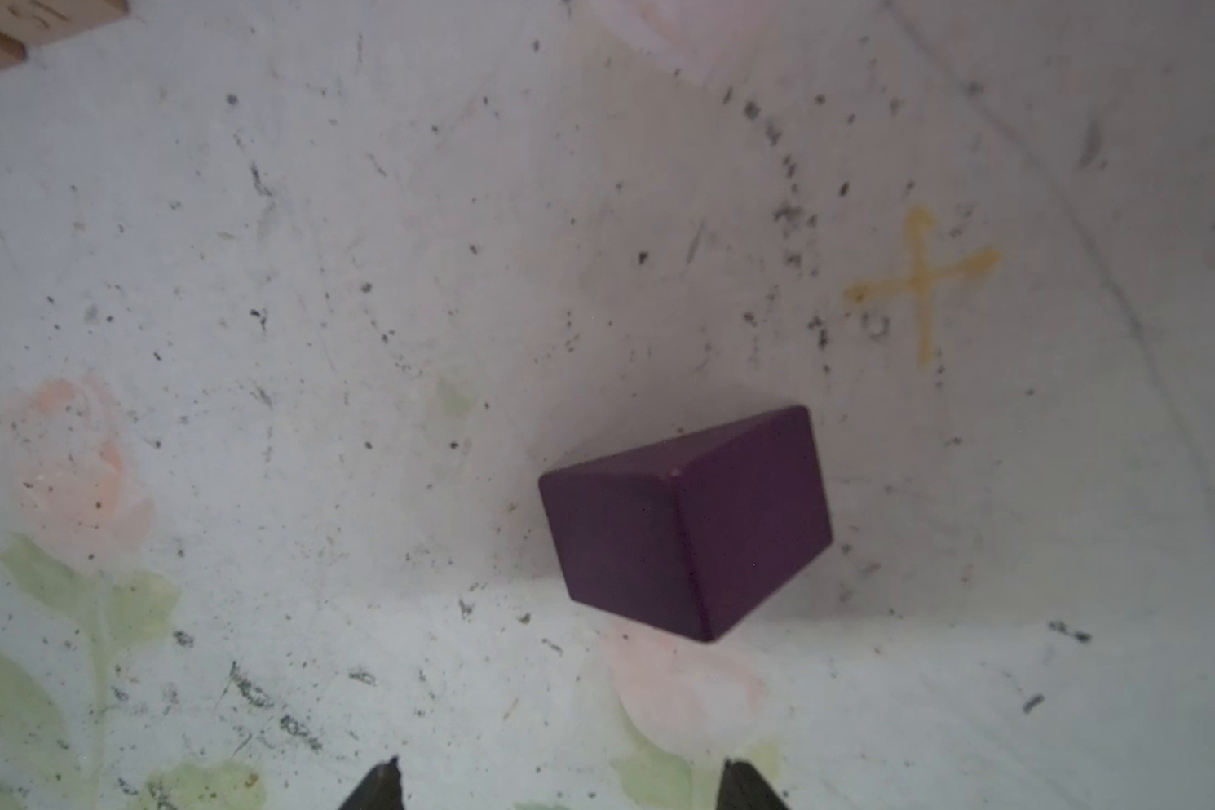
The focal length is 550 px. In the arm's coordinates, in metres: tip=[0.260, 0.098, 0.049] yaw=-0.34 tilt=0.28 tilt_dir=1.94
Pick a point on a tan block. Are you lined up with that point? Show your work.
Tan block: pixel (40, 2)
Spot straight below the gripper: (584, 665)
Offset right in the picture ≈ -0.105 m
Offset up in the picture ≈ 0.129 m
Picture right, in the arm's axes = (cos(yaw), sin(yaw)) = (cos(-0.34), sin(-0.34)) = (0.943, -0.333)
Picture up, in the arm's axes = (-sin(yaw), cos(yaw)) = (0.333, 0.943)
Move = offset right × picture right + offset up × picture up = -0.105 × (0.943, -0.333) + 0.129 × (0.333, 0.943) = (-0.056, 0.157) m
New position = tip + move = (0.260, 0.098) + (-0.056, 0.157) = (0.204, 0.255) m
Distance to move = √((-0.056)² + 0.157²) = 0.167 m
Lined up (within 0.02 m)? 0.167 ≥ 0.02, so no
